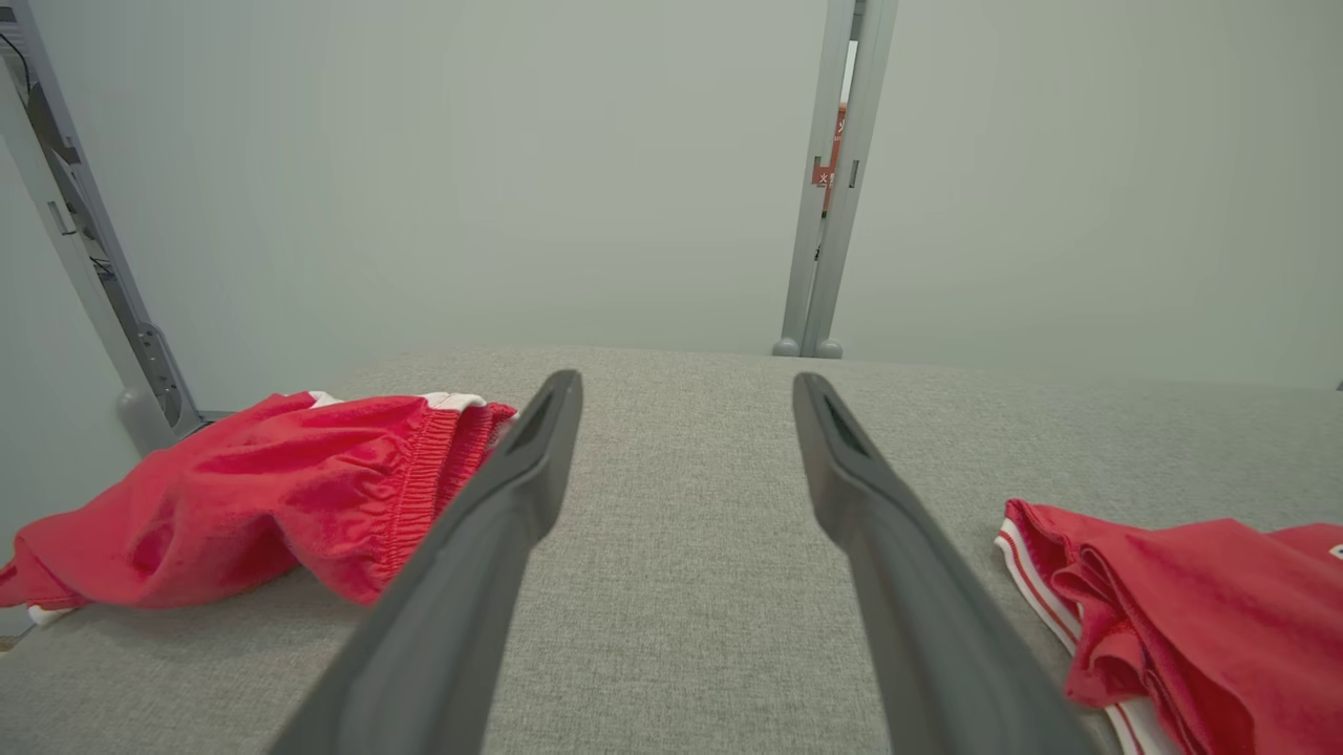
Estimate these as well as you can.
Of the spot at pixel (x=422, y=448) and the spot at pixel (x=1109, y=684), the spot at pixel (x=422, y=448) is higher.
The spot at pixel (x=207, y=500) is 0.07 m above the tabletop.
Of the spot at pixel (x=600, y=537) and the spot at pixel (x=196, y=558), the spot at pixel (x=600, y=537) is lower.
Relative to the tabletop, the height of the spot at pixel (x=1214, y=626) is 0.03 m.
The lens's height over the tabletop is 0.20 m.
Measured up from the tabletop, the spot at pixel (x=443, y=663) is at 0.15 m.
